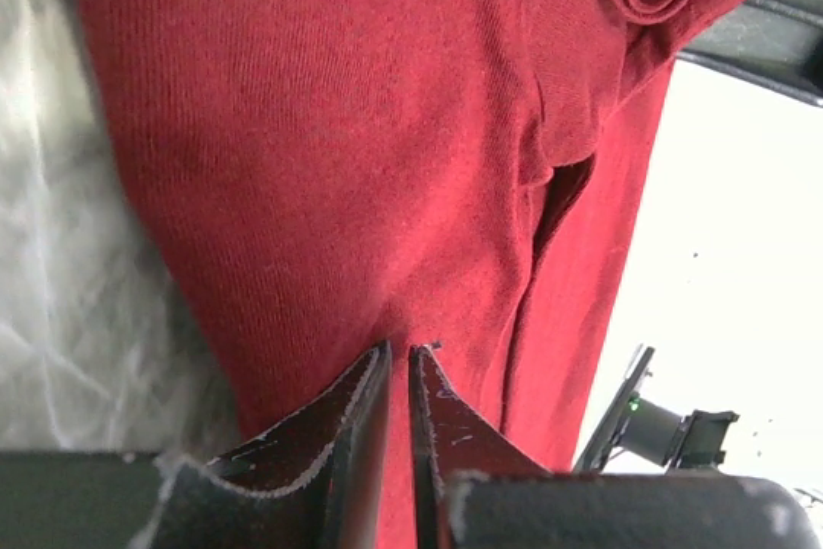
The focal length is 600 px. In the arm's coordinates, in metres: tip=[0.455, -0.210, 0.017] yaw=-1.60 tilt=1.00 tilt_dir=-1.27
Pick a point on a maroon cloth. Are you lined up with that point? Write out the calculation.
Maroon cloth: at (384, 122)
Spot straight below the gripper: (394, 356)
Gap right in the picture ≈ -0.002 m
Gap up in the picture ≈ 0.060 m
Picture right, in the arm's axes = (cos(yaw), sin(yaw)) = (cos(-1.60), sin(-1.60)) = (-0.029, -1.000)
Picture up, in the arm's axes = (-sin(yaw), cos(yaw)) = (1.000, -0.029)
Move = gap right × picture right + gap up × picture up = -0.002 × (-0.029, -1.000) + 0.060 × (1.000, -0.029) = (0.060, 0.000) m
Target = tip + move = (0.455, -0.210) + (0.060, 0.000) = (0.515, -0.210) m
Distance to move = √(0.060² + 0.000²) = 0.060 m
Lined up (within 0.02 m)? 0.060 ≥ 0.02, so no
